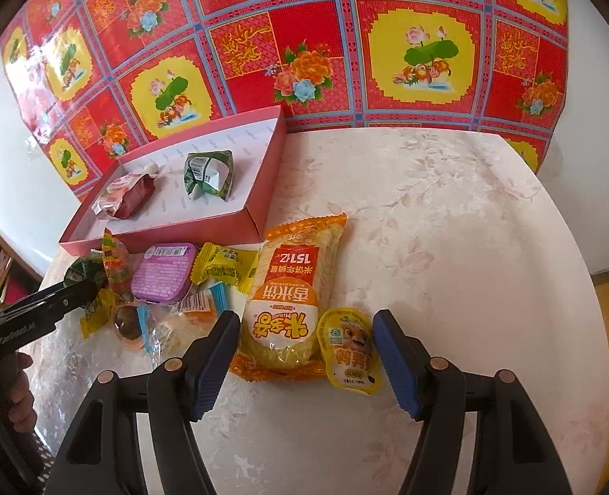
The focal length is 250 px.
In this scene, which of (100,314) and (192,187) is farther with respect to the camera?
(192,187)

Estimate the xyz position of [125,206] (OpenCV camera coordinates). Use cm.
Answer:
(-18.6, -4.2, 20.8)

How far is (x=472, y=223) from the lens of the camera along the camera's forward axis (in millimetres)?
142

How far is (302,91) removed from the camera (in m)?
0.228

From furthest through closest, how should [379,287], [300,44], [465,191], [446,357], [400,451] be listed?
[300,44] > [465,191] > [379,287] > [446,357] > [400,451]

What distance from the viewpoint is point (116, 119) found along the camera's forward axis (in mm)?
244

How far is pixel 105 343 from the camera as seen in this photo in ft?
0.459

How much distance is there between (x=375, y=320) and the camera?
10.4cm

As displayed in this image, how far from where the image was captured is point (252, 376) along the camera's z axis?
0.346ft

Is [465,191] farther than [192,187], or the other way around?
[192,187]

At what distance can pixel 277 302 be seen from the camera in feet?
0.377

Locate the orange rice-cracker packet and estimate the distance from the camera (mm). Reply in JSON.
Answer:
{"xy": [291, 298], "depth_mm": 116}

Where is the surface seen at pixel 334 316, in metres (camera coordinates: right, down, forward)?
(0.013, 0.031, 0.108)

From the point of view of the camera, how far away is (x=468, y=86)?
0.604ft

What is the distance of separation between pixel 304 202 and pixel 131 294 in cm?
15.2

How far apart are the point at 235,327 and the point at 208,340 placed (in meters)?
0.021

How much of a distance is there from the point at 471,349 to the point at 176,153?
36.9 centimetres

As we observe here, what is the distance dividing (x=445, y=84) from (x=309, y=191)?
0.193 meters
